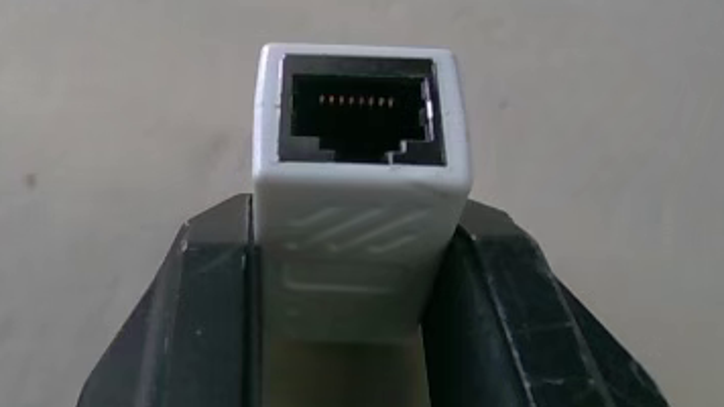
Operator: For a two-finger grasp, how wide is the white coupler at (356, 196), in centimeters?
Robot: 2.1 cm
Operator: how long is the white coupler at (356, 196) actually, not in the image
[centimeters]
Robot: 3.5 cm
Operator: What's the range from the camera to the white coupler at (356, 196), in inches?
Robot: 3.1 in
